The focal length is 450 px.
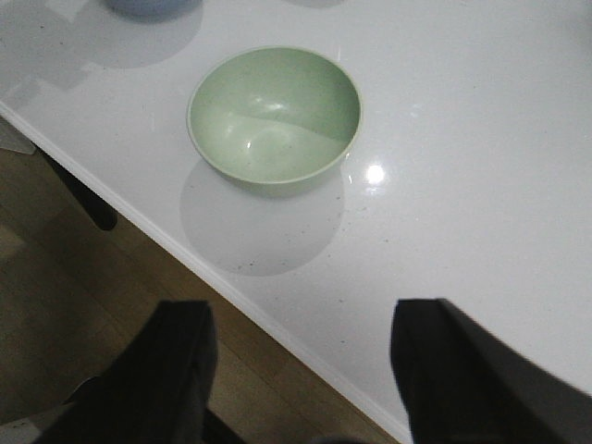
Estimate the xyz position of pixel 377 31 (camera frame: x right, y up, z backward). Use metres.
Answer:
(0.086, 0.182, -0.466)

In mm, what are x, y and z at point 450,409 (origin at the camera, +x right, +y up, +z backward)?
(26, -33, -77)

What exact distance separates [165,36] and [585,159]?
40.9 cm

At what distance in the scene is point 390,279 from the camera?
1.123 ft

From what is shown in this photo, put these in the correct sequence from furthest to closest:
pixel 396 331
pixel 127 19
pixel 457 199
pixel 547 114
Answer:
pixel 127 19 → pixel 547 114 → pixel 457 199 → pixel 396 331

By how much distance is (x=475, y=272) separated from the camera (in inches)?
13.54

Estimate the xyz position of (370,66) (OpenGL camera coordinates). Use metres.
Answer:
(0.075, 0.141, -0.444)

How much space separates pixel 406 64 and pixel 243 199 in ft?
0.697

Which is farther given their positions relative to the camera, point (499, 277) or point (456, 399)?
point (499, 277)

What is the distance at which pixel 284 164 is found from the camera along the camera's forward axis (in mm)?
385

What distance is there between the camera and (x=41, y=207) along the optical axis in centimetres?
131.1

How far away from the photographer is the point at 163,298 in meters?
1.183

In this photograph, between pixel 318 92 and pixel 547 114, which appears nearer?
pixel 318 92

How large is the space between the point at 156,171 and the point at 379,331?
0.225 meters

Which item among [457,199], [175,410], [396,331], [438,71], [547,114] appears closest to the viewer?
[175,410]

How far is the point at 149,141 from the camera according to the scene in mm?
406

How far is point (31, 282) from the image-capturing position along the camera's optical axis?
47.69 inches

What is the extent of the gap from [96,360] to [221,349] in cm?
30.7

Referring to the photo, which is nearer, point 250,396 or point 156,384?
point 156,384

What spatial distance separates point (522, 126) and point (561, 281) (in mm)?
144

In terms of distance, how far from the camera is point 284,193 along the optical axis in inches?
13.46

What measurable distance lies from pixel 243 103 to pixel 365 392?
0.250 metres

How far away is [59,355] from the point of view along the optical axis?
1.122 meters
